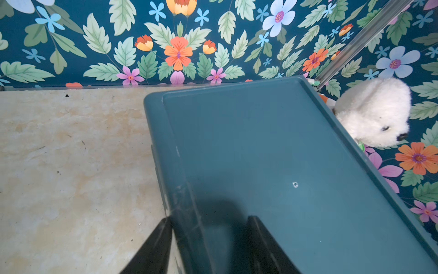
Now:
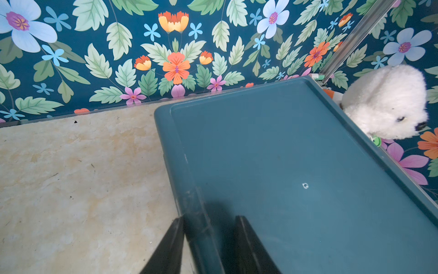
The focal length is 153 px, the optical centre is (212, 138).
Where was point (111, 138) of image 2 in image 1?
[105, 116]
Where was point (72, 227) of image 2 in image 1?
[58, 202]
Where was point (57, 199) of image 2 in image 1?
[43, 173]
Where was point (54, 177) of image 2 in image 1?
[41, 150]
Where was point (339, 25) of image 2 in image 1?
[339, 34]
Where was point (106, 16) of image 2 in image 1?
out of view
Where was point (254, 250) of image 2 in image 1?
on the gripper
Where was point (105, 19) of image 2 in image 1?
out of view
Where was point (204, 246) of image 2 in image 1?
moved
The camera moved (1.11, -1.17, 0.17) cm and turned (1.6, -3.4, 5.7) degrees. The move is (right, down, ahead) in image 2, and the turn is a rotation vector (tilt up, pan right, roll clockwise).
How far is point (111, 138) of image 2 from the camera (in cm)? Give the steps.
In image 1: (105, 116)
Lens distortion: small
Without the rotation = (105, 116) rotated by (-1.6, 3.4, -5.7) degrees = (117, 131)
Disparity in y = 131 - 138 = -7 px, too small to triangulate
Depth by eye ≈ 33.6 cm
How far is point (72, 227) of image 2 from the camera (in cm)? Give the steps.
In image 1: (58, 202)
Lens distortion: small, but non-square pixels can throw off triangulation
Depth by eye ≈ 25.1 cm
